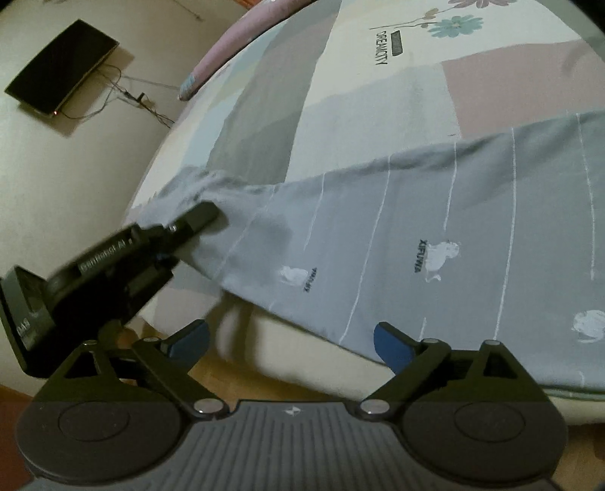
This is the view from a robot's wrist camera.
The scene depth at the spot at (351, 105) is 25.2 centimetres.
Between the spot at (128, 190) and the spot at (485, 198), the distance is 168.2 centimetres.
Of the spot at (485, 198) and the spot at (413, 156), the camera is farther from the spot at (413, 156).
The camera is separated from the spot at (128, 190) by 139.1 centimetres.
The z-distance from the camera to the spot at (139, 300) is 21.1 centimetres.
The spot at (242, 87) is at a depth of 54.6 centimetres.
distance from the spot at (190, 341) to the spot at (351, 105) is roughly 26.0 centimetres
Measured from the camera, the spot at (190, 341) is 10.7 centimetres away.
